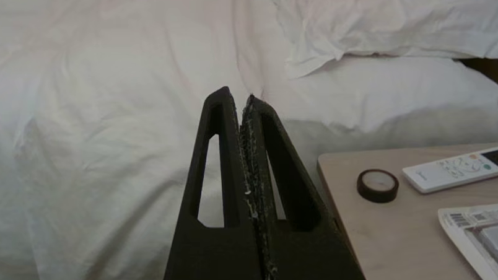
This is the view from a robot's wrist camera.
width (the little round clock):
2.2 inches
spatial distance the little round clock to the white remote:
5.9 inches
the white remote depth value:
23.4 inches
